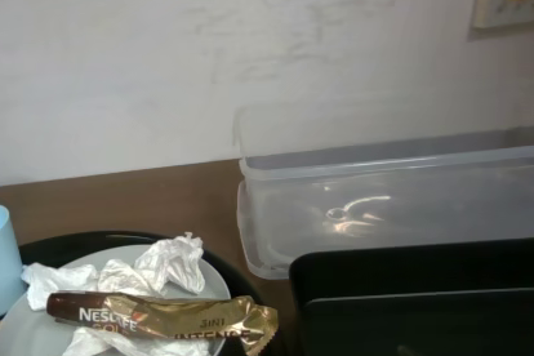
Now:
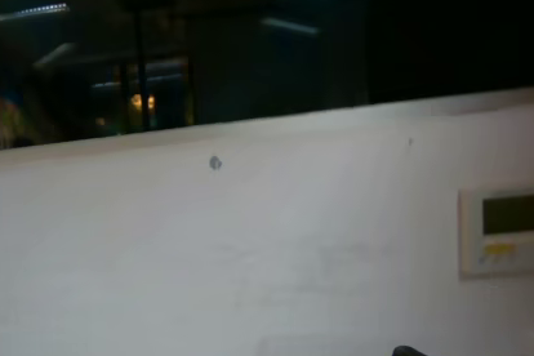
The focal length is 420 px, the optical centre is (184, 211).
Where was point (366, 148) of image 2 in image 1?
out of view
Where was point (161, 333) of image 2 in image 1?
[131, 120]
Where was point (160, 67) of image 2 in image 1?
out of view
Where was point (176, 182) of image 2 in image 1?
out of view
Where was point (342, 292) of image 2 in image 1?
[334, 59]
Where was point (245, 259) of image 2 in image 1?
[223, 24]
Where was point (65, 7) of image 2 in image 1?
out of view
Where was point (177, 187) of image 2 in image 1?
out of view
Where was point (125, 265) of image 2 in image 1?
[81, 39]
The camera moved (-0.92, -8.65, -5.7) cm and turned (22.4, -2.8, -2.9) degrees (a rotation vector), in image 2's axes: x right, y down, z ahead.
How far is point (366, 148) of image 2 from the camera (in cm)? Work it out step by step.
Same point in image 1: out of view, so can't triangulate
Depth ≈ 58.8 cm
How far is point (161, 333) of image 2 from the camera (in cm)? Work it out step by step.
Same point in image 1: (131, 120)
Lens distortion: small
Corrected for the turn = (131, 120) rotated by (-22.4, 2.8, 2.9) degrees = (153, 284)
Shift in y = 284 - 333 = -49 px
Pixels from centre = 284 - 211 = 73 px
Depth = (focal length · move down - pixels from centre · move ahead) / shift = (420 · (-8.65) - 73 · (-5.7)) / (-49) = (-3633 - (-416.1)) / (-49) = -3216.9 / (-49) = 65.7 cm
